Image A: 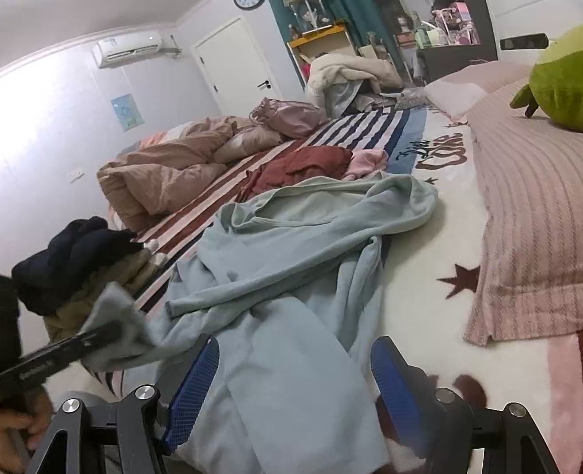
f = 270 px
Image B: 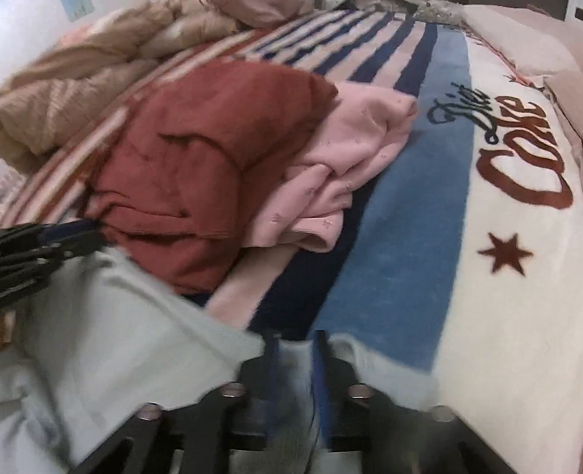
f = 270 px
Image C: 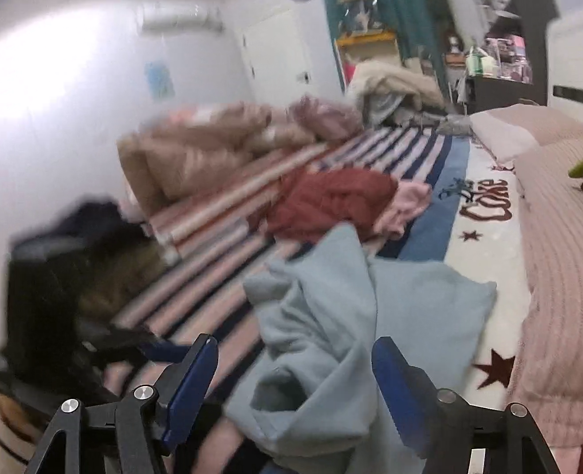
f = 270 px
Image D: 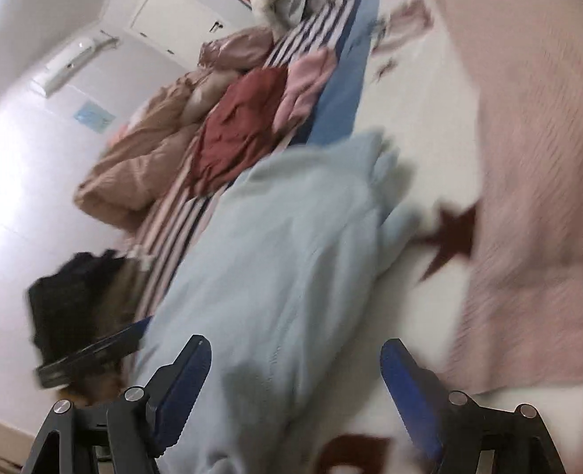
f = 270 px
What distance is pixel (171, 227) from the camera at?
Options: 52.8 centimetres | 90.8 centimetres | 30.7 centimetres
52.8 centimetres
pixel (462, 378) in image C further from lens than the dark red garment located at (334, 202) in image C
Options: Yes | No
No
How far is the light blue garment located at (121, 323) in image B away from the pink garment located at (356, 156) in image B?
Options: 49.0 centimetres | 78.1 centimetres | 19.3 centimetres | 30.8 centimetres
19.3 centimetres
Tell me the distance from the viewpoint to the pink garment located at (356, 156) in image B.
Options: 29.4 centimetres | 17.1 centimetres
17.1 centimetres
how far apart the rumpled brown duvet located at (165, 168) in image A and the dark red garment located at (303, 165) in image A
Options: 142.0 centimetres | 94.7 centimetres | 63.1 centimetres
63.1 centimetres
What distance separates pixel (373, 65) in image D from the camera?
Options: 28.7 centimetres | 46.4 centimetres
28.7 centimetres
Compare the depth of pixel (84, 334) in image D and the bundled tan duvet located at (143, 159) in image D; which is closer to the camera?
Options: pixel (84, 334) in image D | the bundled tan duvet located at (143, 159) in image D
pixel (84, 334) in image D
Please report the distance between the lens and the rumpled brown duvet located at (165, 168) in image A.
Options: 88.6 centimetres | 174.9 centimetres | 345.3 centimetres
88.6 centimetres
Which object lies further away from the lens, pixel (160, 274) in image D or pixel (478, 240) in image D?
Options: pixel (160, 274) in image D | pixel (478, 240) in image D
pixel (160, 274) in image D
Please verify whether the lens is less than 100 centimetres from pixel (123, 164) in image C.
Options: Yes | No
Yes
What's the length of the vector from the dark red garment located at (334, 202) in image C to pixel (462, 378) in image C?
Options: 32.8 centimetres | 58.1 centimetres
32.8 centimetres
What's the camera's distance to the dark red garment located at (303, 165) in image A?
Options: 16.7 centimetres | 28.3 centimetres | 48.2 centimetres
48.2 centimetres
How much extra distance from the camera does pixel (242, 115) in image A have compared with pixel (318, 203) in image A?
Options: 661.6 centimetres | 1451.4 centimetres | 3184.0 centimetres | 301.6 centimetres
301.6 centimetres
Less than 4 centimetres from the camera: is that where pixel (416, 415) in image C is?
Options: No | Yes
No
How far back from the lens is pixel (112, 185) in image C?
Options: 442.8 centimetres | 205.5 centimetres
205.5 centimetres
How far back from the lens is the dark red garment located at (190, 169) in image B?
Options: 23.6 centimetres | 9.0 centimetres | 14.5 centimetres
14.5 centimetres
